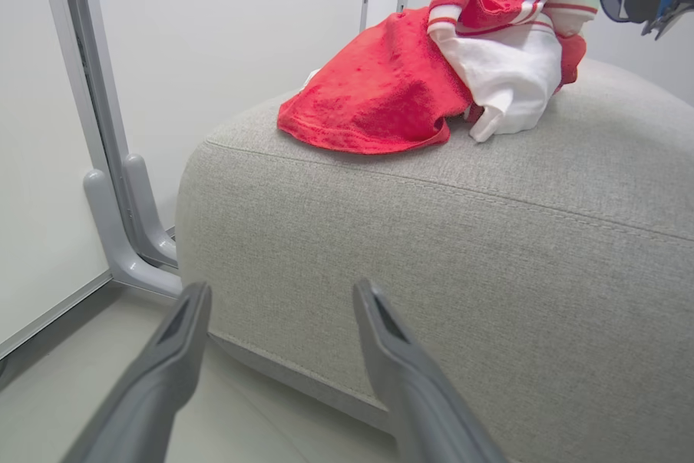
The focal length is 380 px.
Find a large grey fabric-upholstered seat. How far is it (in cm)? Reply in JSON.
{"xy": [566, 246], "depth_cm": 23.5}
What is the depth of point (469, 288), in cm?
26.4
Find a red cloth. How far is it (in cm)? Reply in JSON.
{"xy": [372, 106], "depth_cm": 28.1}
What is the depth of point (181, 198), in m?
0.401
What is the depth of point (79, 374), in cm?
54.4
